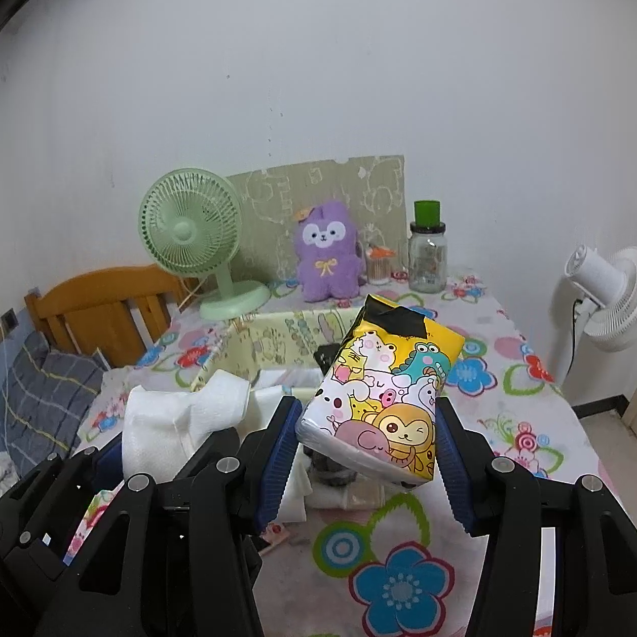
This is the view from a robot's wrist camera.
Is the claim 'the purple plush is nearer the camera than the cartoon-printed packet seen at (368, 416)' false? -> Yes
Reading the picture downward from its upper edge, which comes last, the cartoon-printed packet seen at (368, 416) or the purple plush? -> The cartoon-printed packet
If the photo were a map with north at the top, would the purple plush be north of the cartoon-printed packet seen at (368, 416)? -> Yes
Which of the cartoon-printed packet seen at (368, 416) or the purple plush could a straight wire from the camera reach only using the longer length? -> The purple plush
